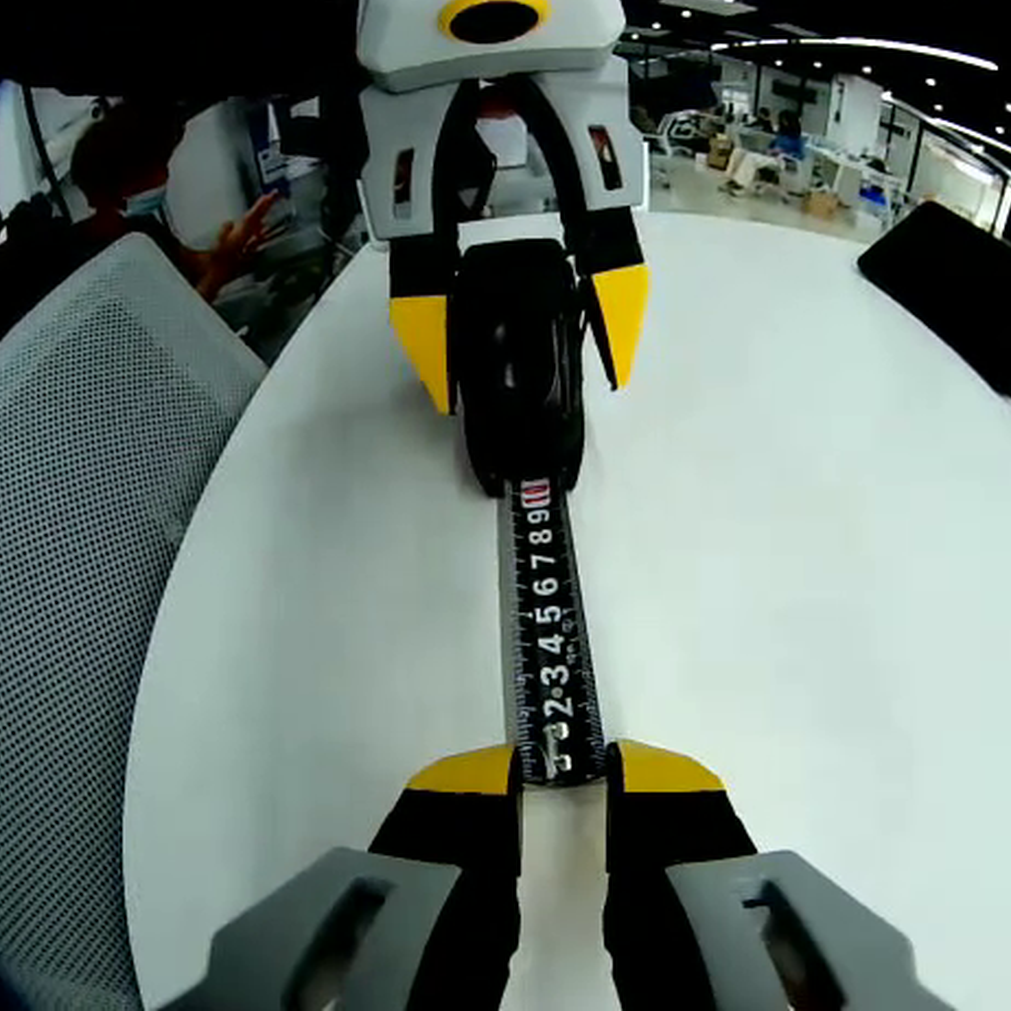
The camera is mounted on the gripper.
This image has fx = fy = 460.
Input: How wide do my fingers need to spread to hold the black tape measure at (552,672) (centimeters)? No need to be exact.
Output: 2cm
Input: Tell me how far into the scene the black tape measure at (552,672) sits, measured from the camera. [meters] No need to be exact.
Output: 0.13m
